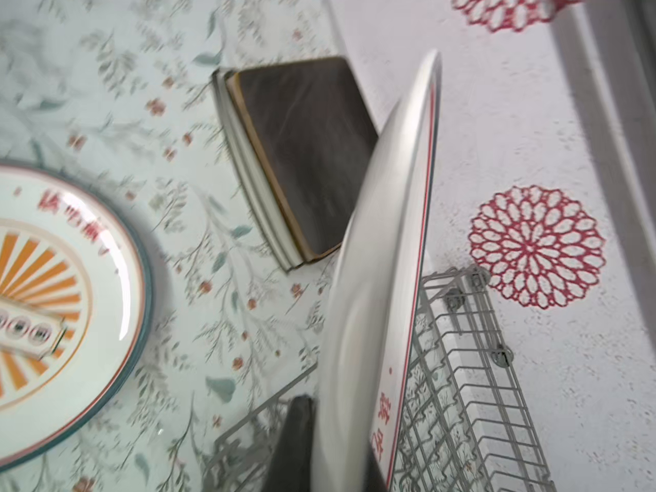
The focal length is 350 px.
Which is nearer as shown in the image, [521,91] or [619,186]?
[619,186]

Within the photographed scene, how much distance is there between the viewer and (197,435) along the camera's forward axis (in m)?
0.32

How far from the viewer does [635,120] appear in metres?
0.39

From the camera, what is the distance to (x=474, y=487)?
0.57 metres

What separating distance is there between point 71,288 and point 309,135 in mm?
269

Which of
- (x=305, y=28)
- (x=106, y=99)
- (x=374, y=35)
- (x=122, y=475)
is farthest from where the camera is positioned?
(x=374, y=35)

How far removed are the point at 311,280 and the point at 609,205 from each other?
0.38 metres

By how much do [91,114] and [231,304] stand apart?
20.7 centimetres

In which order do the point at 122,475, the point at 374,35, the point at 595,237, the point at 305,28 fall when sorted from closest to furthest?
the point at 122,475
the point at 595,237
the point at 305,28
the point at 374,35

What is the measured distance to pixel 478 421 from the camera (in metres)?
0.62

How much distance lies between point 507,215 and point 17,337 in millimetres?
553

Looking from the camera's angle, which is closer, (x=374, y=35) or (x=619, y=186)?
(x=619, y=186)

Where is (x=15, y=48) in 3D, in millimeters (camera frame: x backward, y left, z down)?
(-267, 254, -150)

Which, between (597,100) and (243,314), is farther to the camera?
(597,100)

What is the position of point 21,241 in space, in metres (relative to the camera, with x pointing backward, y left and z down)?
(-0.241, 0.216, -0.004)

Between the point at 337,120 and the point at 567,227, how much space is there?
332 millimetres

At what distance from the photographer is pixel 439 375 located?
567 millimetres

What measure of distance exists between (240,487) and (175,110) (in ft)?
1.14

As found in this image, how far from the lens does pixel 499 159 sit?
19.34 inches

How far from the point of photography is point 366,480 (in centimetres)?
6.8

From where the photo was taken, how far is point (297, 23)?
0.49 metres

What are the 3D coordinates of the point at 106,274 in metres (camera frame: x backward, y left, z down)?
(-0.269, 0.172, 0.020)

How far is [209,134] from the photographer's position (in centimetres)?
37.0
